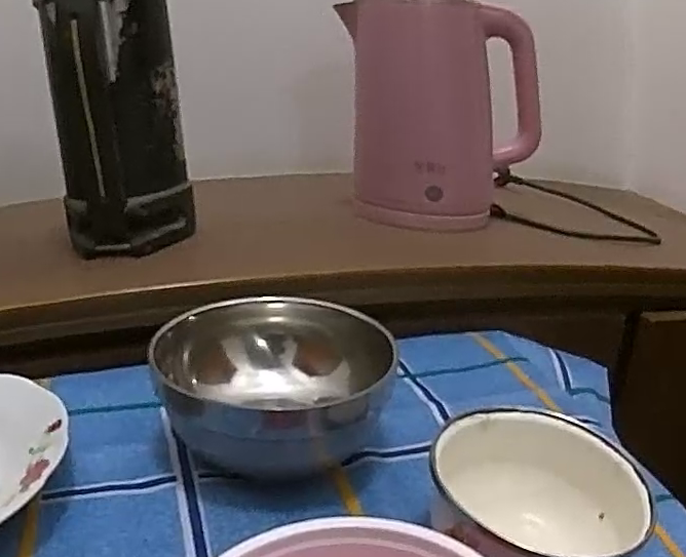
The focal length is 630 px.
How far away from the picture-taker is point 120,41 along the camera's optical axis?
0.46 metres

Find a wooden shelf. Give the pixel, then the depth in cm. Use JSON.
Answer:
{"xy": [262, 278], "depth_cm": 45.2}

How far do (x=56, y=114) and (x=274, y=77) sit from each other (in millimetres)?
378

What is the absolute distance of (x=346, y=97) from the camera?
2.755ft

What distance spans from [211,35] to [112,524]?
657 mm

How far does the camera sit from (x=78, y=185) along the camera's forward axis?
483 millimetres

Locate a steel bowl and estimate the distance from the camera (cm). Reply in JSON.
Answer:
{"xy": [273, 382], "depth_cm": 34.7}

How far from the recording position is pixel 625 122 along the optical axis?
998 millimetres

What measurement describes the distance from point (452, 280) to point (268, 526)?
11.09 inches

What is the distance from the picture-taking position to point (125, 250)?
1.605 ft

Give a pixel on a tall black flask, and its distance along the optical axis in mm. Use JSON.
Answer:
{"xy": [113, 73], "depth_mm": 453}

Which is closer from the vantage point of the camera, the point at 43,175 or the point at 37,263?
the point at 37,263

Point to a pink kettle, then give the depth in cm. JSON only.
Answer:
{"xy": [437, 110], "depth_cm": 58.0}

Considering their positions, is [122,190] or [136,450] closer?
[136,450]

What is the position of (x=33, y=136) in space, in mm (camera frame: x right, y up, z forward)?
(-367, 196, 716)

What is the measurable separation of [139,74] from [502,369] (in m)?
0.35

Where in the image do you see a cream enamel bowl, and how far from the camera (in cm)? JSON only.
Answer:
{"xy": [538, 505], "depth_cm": 28.7}

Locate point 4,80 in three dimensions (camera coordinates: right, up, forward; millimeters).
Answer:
(-388, 272, 684)

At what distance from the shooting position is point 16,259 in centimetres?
50.1

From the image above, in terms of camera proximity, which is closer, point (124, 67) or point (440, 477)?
point (440, 477)

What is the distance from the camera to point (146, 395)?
1.226ft

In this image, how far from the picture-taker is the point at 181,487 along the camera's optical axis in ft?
0.96
